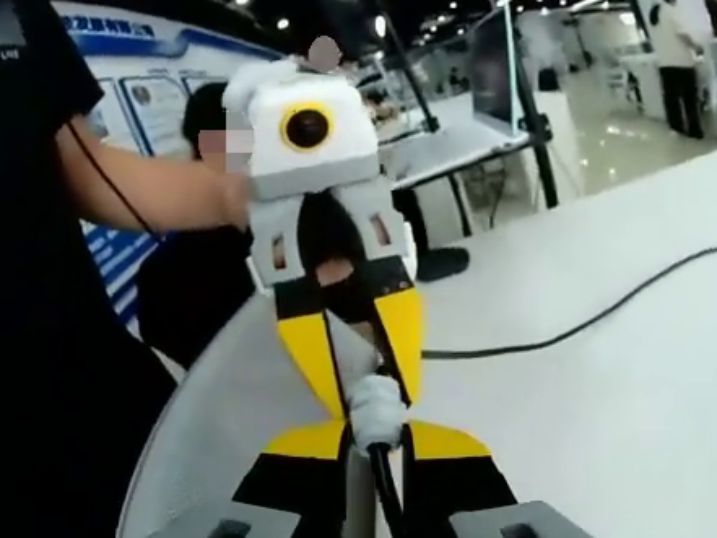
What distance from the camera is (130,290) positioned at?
1.31 metres

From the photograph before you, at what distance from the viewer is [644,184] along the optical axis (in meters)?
0.49

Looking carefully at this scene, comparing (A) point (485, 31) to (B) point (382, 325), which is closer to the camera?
(B) point (382, 325)

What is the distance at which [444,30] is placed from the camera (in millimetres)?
3991

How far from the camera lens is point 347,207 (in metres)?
0.19

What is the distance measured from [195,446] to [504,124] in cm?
65.8

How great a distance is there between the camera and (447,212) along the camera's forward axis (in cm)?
178.2

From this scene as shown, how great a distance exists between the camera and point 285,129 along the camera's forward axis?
0.16m

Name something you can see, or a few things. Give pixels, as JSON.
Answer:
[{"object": "black cable", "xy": [389, 478]}]

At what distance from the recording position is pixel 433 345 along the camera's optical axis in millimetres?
414

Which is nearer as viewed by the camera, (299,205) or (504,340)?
(299,205)

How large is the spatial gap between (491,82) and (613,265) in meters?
0.43

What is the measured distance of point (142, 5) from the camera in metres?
1.52

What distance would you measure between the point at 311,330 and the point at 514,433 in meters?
0.24

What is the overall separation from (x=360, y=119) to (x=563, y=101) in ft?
6.47

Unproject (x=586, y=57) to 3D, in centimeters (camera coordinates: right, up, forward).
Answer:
(326.7, 300.4, 342.7)

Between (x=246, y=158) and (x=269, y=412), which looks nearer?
(x=246, y=158)

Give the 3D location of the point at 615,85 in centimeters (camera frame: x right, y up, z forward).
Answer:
(320.7, 226.2, 293.1)
